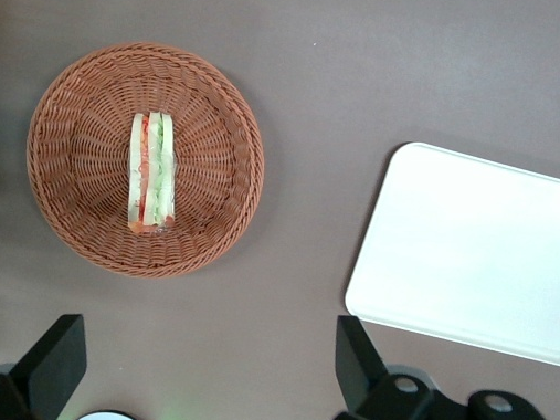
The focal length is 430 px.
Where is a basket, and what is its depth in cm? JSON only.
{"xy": [82, 122], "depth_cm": 56.2}
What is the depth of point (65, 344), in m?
0.132
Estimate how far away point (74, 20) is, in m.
0.541
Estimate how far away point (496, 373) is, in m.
0.643
